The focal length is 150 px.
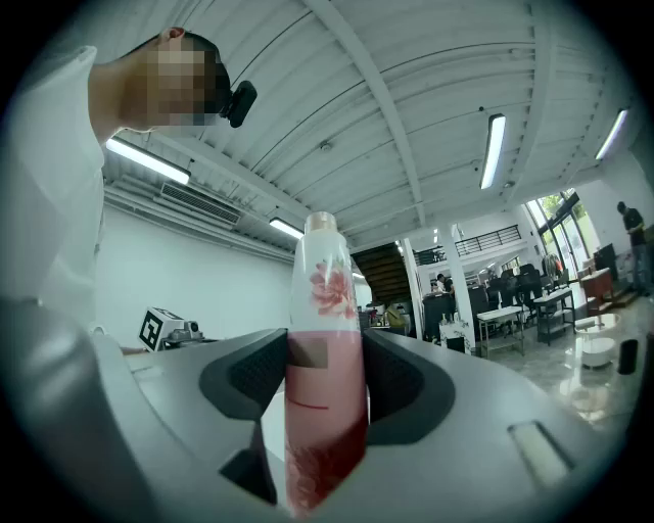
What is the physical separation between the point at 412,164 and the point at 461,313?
8.300 ft

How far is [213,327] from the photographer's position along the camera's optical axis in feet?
7.378

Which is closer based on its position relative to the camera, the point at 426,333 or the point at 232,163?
the point at 232,163

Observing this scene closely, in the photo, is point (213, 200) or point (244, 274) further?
point (244, 274)

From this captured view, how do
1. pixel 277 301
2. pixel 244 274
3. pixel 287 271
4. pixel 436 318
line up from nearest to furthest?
pixel 436 318, pixel 244 274, pixel 277 301, pixel 287 271

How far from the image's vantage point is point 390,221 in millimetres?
3083

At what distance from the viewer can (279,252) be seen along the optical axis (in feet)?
11.211

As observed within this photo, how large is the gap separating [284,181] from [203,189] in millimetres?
1218

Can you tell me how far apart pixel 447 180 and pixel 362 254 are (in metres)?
2.780

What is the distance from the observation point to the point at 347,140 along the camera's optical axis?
1.435m

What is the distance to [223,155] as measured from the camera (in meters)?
1.384

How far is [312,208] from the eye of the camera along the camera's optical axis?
260.0cm

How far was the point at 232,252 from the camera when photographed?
2.923 m

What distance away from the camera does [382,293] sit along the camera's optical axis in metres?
4.897

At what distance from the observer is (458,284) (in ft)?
7.542

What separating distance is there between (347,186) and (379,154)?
0.644 meters

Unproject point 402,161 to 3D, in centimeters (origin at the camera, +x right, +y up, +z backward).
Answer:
(96.4, 123.9, -170.3)

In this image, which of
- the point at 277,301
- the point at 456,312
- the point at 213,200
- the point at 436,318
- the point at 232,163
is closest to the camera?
the point at 232,163

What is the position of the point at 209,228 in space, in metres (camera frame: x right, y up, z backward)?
(-1.985, 0.488, -2.209)

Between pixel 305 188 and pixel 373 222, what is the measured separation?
5.392 feet

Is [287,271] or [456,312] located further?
[287,271]

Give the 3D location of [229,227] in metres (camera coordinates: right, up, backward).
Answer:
(-1.732, 0.528, -2.423)

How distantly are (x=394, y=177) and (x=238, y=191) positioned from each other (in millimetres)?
2289
